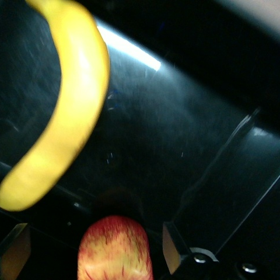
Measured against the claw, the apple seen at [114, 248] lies right.
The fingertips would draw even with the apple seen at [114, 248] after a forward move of 17 millimetres.
